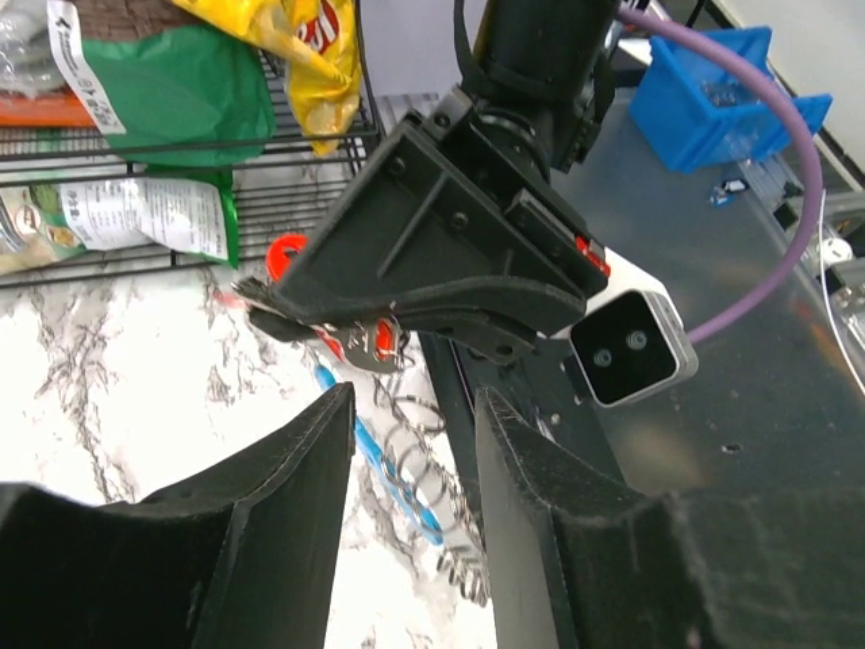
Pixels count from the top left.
Were the white tag at (64, 30) dragged directly away from the gripper, would it drift right or left in this view?
left
Is the gripper's right side, from the camera's view, the side facing the white tag at (64, 30)?
no
To tow the green bag at (160, 80) toward the nearer side edge of the picture, do you pull it left?
yes
